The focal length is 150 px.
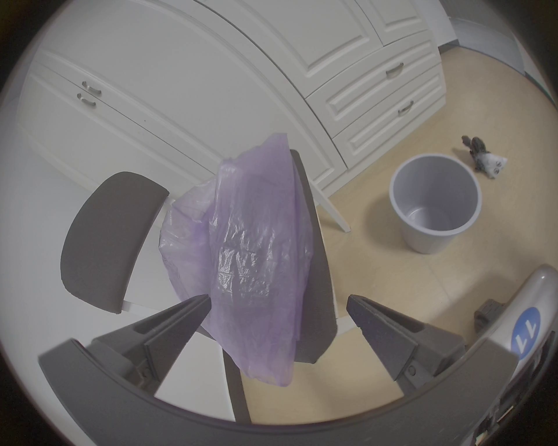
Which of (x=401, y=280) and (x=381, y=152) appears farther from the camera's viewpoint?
(x=381, y=152)

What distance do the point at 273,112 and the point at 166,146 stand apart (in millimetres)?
365

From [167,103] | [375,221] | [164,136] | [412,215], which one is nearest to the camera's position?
[167,103]

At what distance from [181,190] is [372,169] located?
0.848 m

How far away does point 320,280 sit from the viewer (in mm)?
155

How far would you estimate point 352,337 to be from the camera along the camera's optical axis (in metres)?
0.410

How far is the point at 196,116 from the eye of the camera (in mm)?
360

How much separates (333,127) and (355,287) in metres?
0.589

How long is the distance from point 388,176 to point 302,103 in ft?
1.561

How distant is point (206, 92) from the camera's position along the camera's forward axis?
31.8cm

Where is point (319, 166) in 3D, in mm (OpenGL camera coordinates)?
(169, 238, -591)

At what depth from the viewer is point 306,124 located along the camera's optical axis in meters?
0.454

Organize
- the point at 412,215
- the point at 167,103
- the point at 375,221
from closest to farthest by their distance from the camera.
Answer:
the point at 167,103 < the point at 412,215 < the point at 375,221

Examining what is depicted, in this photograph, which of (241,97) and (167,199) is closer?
(241,97)

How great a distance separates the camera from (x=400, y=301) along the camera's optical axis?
14.31 inches

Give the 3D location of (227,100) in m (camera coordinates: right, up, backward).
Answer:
(-0.148, 0.361, -0.351)

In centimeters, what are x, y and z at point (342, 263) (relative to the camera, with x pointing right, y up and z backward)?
(25.2, -15.6, -56.1)

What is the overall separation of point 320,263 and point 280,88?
1.610ft

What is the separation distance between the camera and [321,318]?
0.432 ft

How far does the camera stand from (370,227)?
54.1cm

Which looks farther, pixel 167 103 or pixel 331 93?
pixel 331 93

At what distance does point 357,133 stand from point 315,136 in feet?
0.611

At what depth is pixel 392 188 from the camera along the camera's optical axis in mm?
315
